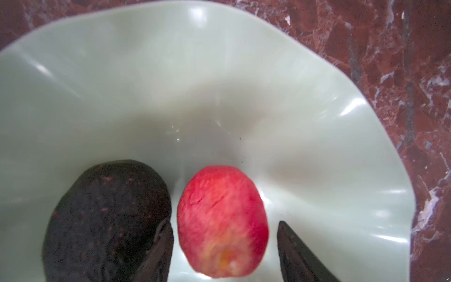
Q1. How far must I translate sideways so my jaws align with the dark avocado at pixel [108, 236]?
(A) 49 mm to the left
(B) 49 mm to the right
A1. A

